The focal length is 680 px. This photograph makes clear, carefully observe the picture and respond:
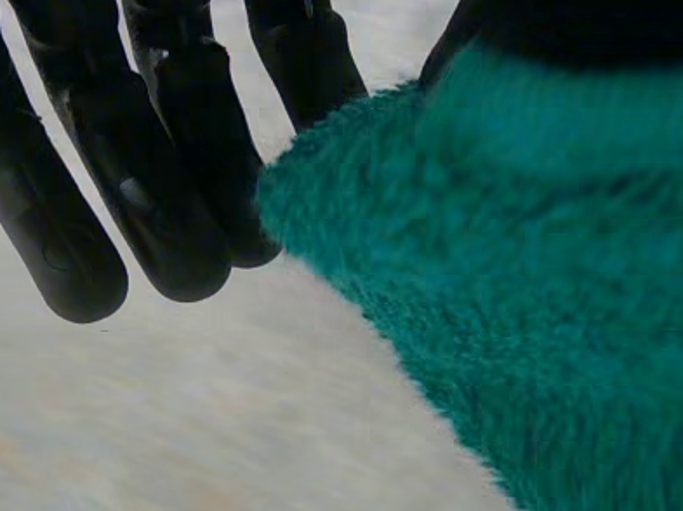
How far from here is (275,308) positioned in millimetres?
689

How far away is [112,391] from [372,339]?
26.5 cm

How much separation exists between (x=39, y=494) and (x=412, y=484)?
1.177ft

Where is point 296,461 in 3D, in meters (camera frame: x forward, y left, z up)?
(0.645, 0.044, -0.199)

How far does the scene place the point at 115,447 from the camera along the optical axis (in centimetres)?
62.9

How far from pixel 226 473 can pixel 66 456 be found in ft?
0.513

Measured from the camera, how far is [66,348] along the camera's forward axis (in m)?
0.652

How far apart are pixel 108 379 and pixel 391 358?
0.283 meters

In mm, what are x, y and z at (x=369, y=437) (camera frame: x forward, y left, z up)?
(661, -26, -177)

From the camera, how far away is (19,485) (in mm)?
608

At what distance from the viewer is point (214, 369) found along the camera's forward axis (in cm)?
66.3

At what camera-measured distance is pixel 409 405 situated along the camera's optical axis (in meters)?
0.675

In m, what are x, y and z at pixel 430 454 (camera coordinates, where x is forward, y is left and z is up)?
(0.663, -0.085, -0.194)

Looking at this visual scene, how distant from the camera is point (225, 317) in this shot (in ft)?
2.232

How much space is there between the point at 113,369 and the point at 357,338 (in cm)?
24.5

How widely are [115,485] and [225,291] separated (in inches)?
8.62

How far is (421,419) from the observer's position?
672 millimetres

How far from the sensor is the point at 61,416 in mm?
632
